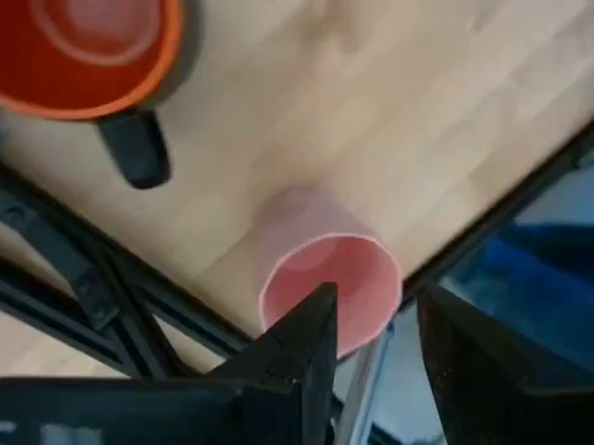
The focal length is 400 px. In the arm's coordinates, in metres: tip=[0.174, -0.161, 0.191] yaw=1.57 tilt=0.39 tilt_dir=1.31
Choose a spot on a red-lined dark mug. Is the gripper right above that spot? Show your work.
Red-lined dark mug: at (42, 78)
Going straight down, the gripper lands at: (248, 138)
Gap right in the image ≈ -0.093 m
Gap up in the image ≈ 0.050 m
Image right, in the arm's axes = (cos(yaw), sin(yaw)) = (cos(1.57), sin(1.57)) = (0.001, 1.000)
Image up, in the arm's axes = (-sin(yaw), cos(yaw)) = (-1.000, 0.001)
Move = gap right · image right + gap up · image up = -0.093 · (0.001, 1.000) + 0.050 · (-1.000, 0.001) = (-0.050, -0.093) m
Goal = tip + move = (0.174, -0.161) + (-0.050, -0.093) = (0.124, -0.254) m
Distance to move = √((-0.050)² + (-0.093)²) = 0.106 m
Lined up (within 0.02 m)? 0.106 ≥ 0.02, so no
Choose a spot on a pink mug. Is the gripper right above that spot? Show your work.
Pink mug: at (344, 254)
Going straight down, the gripper lands at: (248, 138)
Gap right in the image ≈ 0.062 m
Gap up in the image ≈ -0.091 m
Image right, in the arm's axes = (cos(yaw), sin(yaw)) = (cos(1.57), sin(1.57)) = (0.001, 1.000)
Image up, in the arm's axes = (-sin(yaw), cos(yaw)) = (-1.000, 0.001)
Move = gap right · image right + gap up · image up = 0.062 · (0.001, 1.000) + (-0.091) · (-1.000, 0.001) = (0.091, 0.062) m
Goal = tip + move = (0.174, -0.161) + (0.091, 0.062) = (0.265, -0.099) m
Distance to move = √(0.091² + 0.062²) = 0.110 m
Lined up (within 0.02 m)? 0.110 ≥ 0.02, so no
